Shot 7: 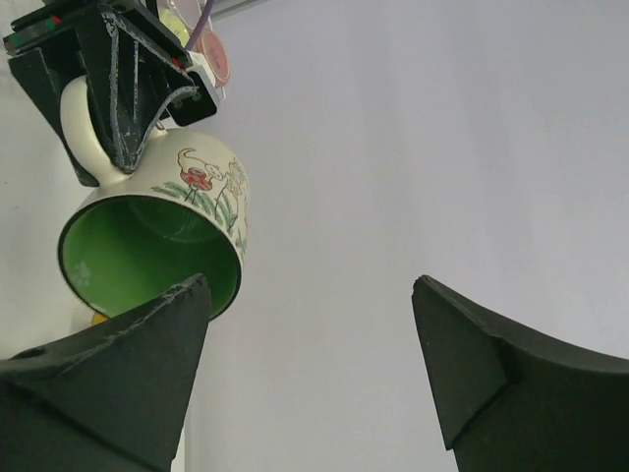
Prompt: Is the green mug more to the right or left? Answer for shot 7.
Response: left

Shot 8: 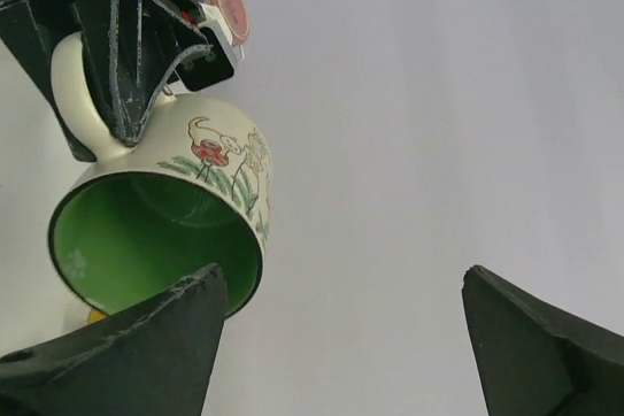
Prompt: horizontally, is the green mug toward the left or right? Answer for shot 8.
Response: left

